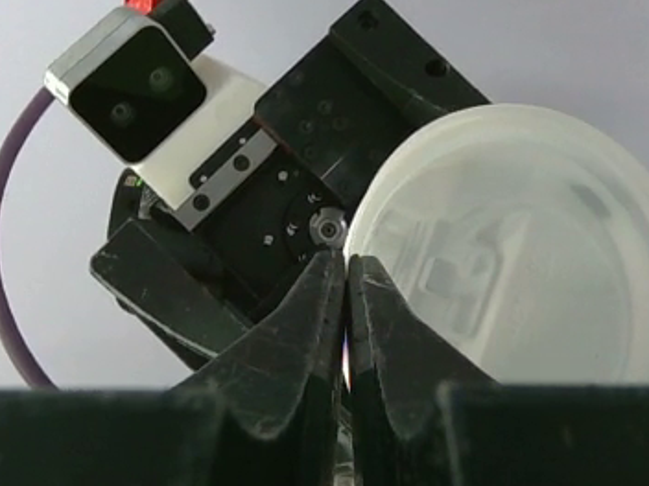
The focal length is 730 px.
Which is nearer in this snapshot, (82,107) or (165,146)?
(82,107)

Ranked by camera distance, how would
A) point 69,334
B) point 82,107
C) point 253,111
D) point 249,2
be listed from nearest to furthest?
point 82,107 < point 253,111 < point 249,2 < point 69,334

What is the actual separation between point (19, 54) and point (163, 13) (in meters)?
0.435

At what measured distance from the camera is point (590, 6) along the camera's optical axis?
0.607 m

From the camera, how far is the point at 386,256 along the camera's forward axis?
167 mm

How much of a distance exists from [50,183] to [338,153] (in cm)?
50.4

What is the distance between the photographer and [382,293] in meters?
0.115

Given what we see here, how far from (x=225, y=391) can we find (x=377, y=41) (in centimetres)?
18.9

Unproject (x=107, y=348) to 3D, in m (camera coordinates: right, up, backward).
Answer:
(-0.228, -0.110, -0.790)

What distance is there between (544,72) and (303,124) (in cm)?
45.1

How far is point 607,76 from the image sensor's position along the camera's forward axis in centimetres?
64.2

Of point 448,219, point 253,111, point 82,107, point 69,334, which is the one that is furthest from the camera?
point 69,334

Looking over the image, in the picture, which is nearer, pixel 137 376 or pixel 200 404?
pixel 200 404

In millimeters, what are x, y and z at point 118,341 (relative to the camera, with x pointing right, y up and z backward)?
(-215, -102, -785)

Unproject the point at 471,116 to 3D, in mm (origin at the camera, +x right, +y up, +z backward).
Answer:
(33, 29, -163)

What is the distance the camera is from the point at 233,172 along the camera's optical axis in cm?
26.5

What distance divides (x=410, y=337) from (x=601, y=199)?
0.094m

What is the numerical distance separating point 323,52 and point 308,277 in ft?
0.505

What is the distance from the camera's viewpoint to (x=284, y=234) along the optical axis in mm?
268

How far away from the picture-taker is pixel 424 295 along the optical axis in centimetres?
17.1

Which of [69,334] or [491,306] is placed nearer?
[491,306]

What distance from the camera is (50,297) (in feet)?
2.484

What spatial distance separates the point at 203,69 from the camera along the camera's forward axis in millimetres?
274
